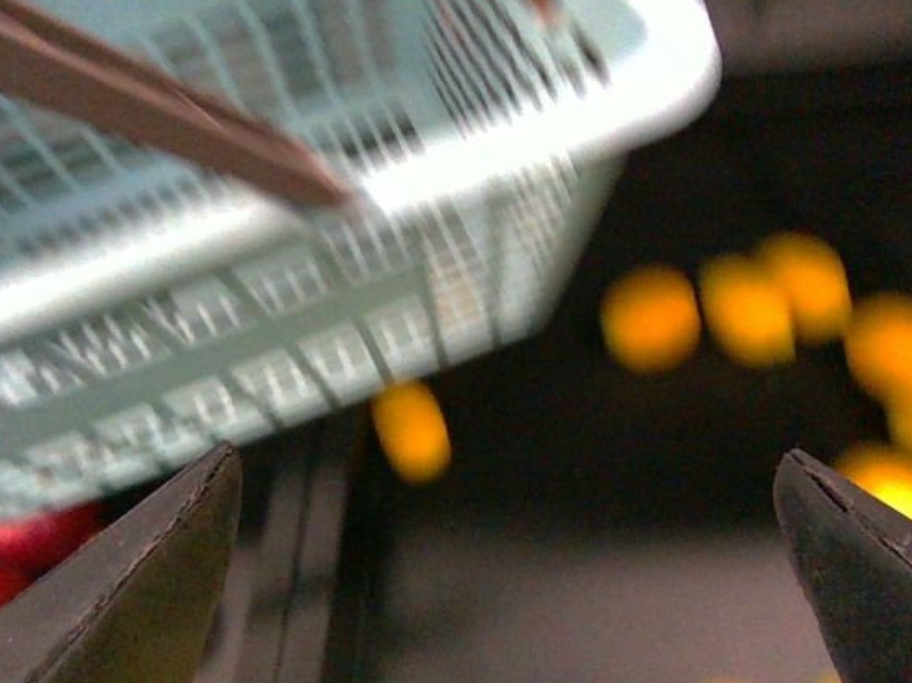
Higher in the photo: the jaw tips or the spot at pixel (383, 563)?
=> the jaw tips
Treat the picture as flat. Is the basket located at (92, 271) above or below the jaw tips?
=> above
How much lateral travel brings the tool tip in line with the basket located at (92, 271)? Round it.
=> 0.10 metres to the left
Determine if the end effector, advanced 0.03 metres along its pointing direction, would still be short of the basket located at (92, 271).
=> yes
